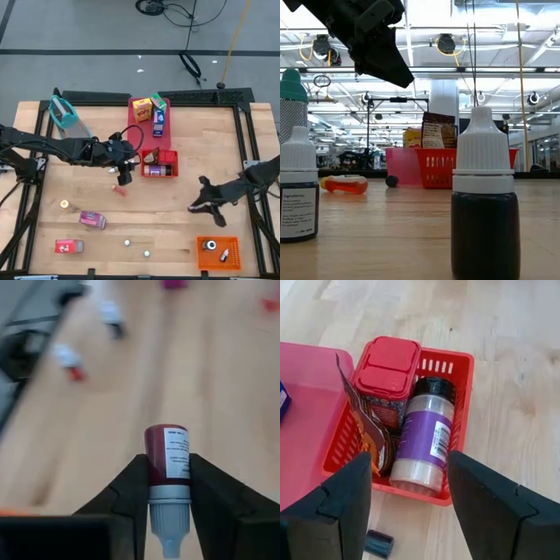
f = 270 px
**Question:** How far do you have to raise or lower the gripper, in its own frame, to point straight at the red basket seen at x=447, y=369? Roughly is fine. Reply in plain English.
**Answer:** 2 mm up in the tool frame.

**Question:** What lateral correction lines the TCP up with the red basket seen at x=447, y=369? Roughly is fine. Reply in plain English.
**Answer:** About 59 mm right.

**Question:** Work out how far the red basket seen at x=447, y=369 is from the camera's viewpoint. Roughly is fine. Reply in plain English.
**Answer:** About 284 mm.

